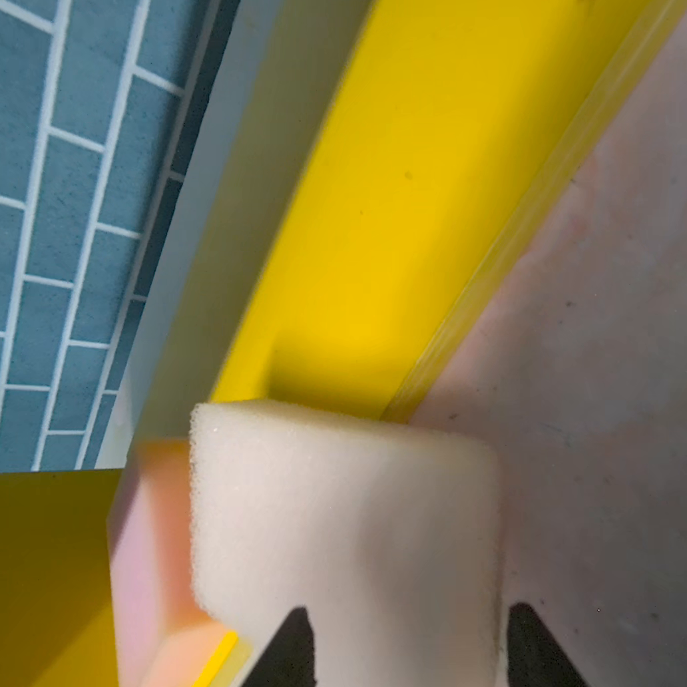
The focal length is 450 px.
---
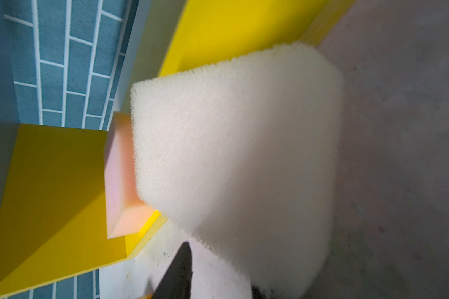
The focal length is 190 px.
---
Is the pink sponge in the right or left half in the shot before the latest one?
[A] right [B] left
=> B
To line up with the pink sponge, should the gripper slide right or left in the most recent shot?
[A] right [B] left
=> B
